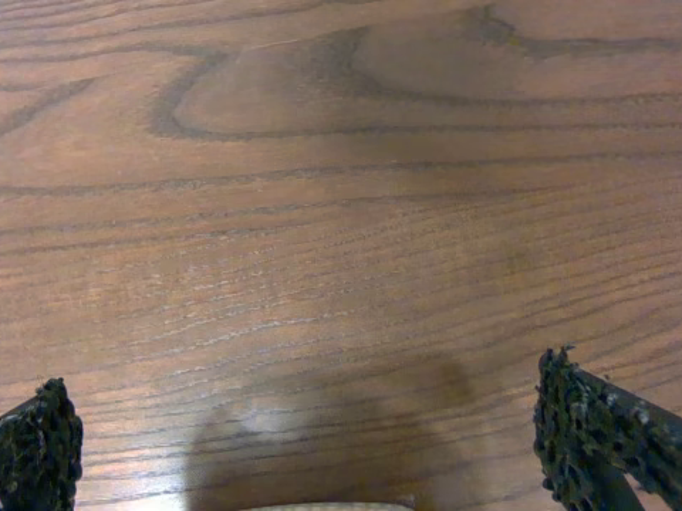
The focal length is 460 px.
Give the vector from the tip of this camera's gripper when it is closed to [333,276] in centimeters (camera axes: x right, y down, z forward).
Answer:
(0.6, -2.4, 13.9)

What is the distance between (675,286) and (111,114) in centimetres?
29.8

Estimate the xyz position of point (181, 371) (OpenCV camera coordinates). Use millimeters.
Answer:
(-82, 59, 229)

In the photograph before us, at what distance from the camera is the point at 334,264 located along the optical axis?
9.20 inches

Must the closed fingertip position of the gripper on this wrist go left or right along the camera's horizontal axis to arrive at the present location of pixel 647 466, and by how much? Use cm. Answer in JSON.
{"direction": "right", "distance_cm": 5.4}

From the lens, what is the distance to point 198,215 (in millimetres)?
236

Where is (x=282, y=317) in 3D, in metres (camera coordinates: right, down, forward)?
(-0.030, 0.031, 0.231)

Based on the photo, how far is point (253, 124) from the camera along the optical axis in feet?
0.79

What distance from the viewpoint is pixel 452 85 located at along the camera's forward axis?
0.24 meters

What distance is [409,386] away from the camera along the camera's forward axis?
22.8cm

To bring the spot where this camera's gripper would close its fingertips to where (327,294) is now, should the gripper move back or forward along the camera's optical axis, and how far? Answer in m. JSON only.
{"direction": "forward", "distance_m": 0.138}

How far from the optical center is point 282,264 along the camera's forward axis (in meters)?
0.23

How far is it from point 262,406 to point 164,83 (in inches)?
7.08

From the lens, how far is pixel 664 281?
234 mm

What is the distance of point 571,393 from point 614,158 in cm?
19.2

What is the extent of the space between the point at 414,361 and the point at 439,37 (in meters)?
0.17

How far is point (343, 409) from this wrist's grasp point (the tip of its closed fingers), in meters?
0.14

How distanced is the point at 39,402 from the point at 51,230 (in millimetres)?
192

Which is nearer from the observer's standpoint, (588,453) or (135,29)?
(588,453)

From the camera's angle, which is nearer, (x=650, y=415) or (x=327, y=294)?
(x=650, y=415)

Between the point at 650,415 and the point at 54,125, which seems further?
the point at 54,125

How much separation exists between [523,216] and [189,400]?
0.19 m

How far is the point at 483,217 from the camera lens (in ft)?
0.77

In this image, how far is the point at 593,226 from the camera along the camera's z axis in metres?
0.24

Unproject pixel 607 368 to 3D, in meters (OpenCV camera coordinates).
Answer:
(0.125, 0.053, 0.230)
